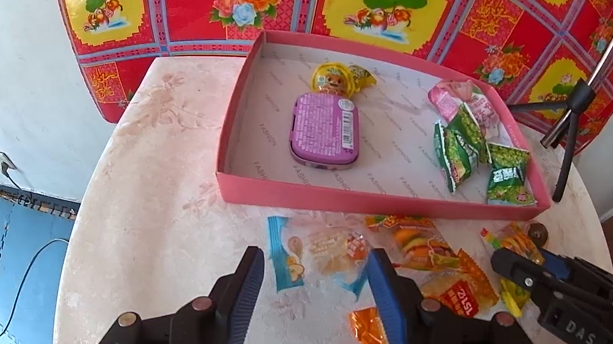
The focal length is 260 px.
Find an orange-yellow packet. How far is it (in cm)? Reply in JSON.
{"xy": [423, 248], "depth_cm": 13.2}
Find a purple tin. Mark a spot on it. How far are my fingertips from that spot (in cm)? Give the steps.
Where the fingertips would meet: pixel (313, 253), depth ≈ 13.1 cm
Purple tin: pixel (323, 136), depth ≈ 17.3 cm
Ahead = object depth − fingertip depth = 17.3 − 13.1 = 4.2 cm
Right of the fingertips ≈ 0.7 cm
Down from the fingertips ≈ -6.8 cm
Distance = √(ahead² + right² + down²) = √(4.2² + 0.7² + (-6.8)²) = 8.0 cm
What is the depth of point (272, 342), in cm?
11.9
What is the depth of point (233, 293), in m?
0.08
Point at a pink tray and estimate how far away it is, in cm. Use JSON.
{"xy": [257, 169], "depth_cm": 17.1}
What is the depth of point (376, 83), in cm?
23.8
